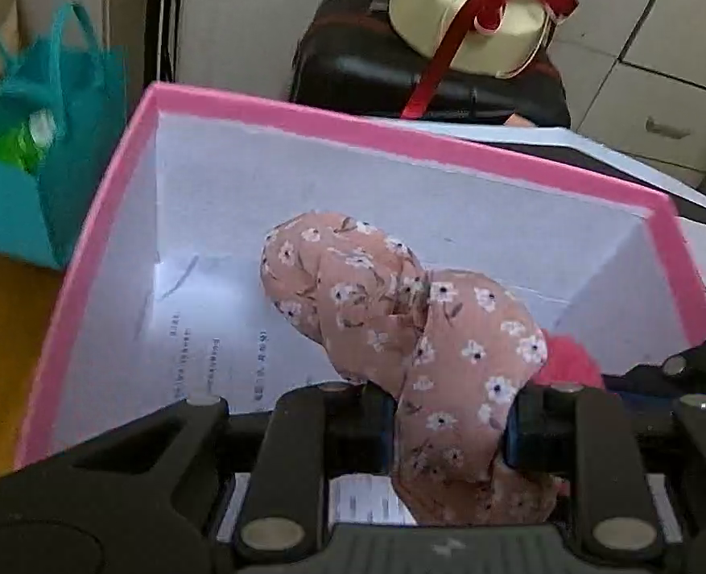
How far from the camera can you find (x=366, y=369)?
0.123 metres

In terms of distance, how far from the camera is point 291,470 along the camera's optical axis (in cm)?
7.9

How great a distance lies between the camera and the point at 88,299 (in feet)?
0.515

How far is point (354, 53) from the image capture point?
2.237 feet

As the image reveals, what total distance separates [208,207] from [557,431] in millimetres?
176

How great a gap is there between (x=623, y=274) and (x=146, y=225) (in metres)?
0.197

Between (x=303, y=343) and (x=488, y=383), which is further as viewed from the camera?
(x=303, y=343)

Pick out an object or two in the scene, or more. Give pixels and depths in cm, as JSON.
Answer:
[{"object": "pink cardboard box", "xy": [667, 239], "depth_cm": 21.3}, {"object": "limp floral fabric scrunchie", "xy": [421, 336], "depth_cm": 12.1}]

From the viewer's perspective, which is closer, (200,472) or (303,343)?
(200,472)

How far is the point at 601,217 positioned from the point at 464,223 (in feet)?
0.186

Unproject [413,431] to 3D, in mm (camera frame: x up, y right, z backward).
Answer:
(-29, 11, -116)

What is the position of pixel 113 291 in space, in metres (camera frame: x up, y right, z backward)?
(-0.003, -0.077, -0.183)

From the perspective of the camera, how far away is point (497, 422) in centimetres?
11.1

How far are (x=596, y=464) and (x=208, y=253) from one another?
0.213 meters

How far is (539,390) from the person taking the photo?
0.366 ft

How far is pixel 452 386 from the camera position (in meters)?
0.114

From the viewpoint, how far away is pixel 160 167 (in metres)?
0.219

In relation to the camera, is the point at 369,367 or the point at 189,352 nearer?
the point at 369,367
